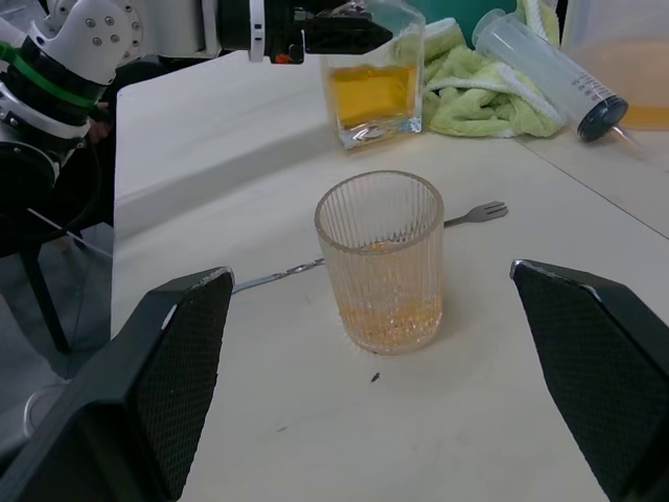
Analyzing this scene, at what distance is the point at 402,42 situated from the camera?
0.37m

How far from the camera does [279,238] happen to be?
1.158 ft

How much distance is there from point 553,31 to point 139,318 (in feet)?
1.64

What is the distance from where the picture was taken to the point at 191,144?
19.50 inches

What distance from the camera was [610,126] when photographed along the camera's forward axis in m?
0.36

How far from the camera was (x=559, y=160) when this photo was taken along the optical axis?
36.4cm

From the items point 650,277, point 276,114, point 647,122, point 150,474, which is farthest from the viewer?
point 276,114

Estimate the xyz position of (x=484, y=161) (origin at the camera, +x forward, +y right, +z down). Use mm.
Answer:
(383, 141, -82)

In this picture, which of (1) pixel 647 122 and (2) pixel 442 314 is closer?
(2) pixel 442 314

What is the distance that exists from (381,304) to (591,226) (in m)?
0.19

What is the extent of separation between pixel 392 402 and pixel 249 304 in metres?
0.13

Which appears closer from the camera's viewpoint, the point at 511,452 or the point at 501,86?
the point at 511,452

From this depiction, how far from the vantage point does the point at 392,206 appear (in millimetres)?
249

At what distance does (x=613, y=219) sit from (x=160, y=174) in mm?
438

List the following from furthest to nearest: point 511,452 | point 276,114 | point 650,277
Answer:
point 276,114, point 650,277, point 511,452

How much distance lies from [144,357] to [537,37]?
0.46 meters

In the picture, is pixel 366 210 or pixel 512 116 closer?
pixel 366 210

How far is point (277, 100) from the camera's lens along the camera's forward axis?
0.54m

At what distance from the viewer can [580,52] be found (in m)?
0.38

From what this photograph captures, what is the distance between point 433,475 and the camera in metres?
0.21

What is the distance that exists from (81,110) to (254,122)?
22.1cm

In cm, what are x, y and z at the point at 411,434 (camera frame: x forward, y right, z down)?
(22.2, 4.2, 10.1)

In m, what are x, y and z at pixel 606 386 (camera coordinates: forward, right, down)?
(0.069, 0.046, 0.023)
